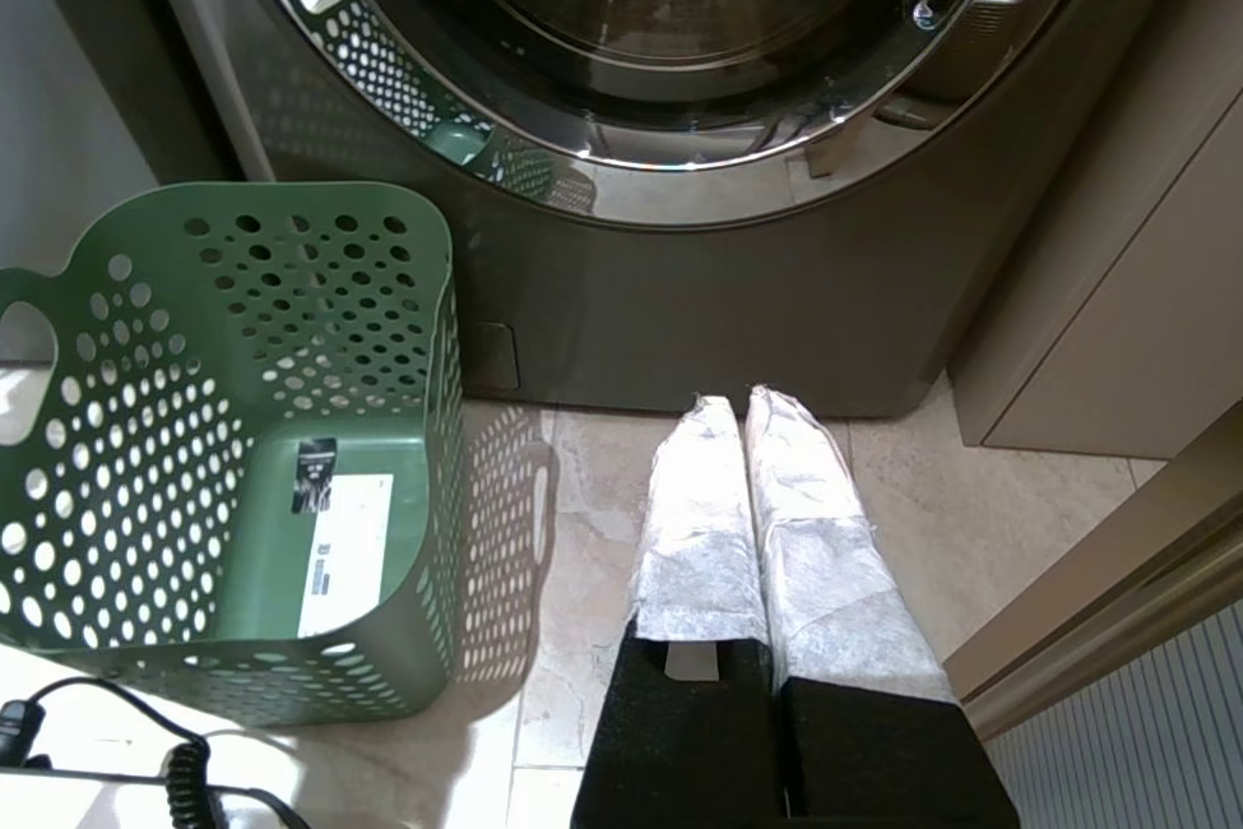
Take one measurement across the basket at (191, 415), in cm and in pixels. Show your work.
Real size: about 39.6 cm
Edges: (190, 184), (194, 707)
Apparent size = sqrt((194 - 190)^2 + (707 - 184)^2) = 523 px
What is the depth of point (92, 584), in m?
0.586
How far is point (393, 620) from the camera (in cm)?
53.1
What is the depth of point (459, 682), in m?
0.756
